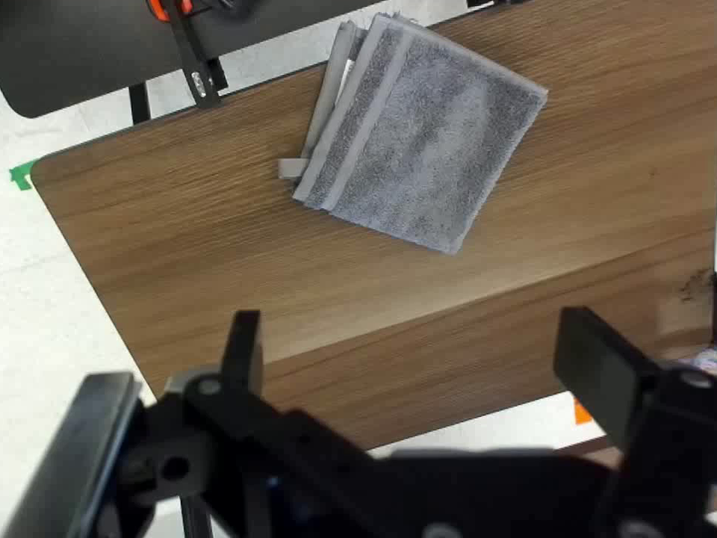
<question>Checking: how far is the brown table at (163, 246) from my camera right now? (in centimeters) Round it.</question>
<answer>I'd say 52cm.</answer>
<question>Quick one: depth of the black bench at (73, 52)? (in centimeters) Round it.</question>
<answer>It's 44cm away.</answer>
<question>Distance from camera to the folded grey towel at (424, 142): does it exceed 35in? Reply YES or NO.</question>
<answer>NO</answer>
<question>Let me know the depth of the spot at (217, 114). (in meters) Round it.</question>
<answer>Maybe 0.48m.</answer>
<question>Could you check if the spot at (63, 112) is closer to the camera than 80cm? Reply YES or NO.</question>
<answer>NO</answer>
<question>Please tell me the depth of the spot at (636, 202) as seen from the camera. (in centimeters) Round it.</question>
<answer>57cm, roughly.</answer>
